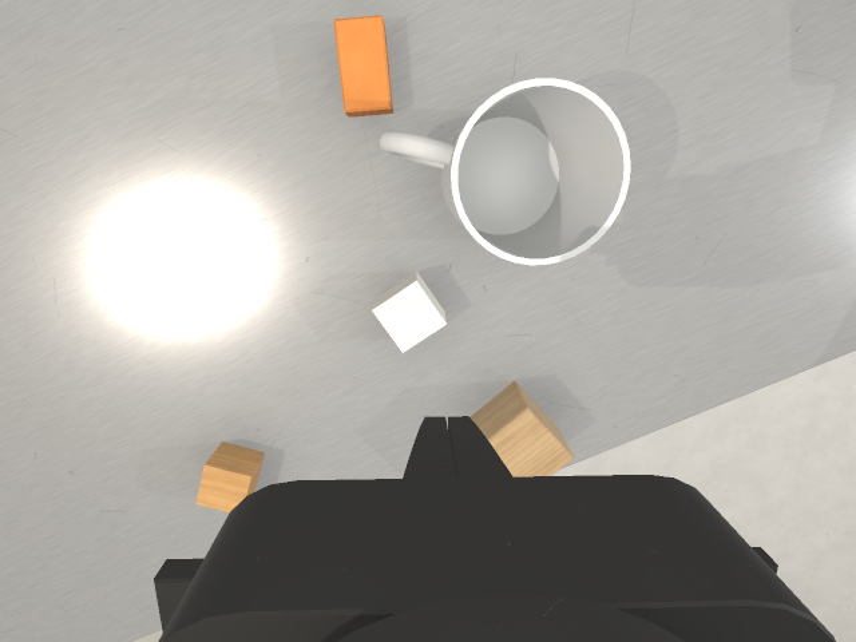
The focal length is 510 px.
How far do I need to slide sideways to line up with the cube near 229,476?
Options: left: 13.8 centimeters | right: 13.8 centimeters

left: 13.8 centimeters

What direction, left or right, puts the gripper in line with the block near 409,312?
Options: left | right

left

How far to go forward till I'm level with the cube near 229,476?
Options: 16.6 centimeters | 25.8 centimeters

16.6 centimeters

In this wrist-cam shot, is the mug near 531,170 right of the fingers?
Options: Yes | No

Yes

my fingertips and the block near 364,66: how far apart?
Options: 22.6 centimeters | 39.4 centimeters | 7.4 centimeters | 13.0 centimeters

22.6 centimeters

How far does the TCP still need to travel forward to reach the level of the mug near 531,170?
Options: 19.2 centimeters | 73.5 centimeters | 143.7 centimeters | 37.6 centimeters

19.2 centimeters

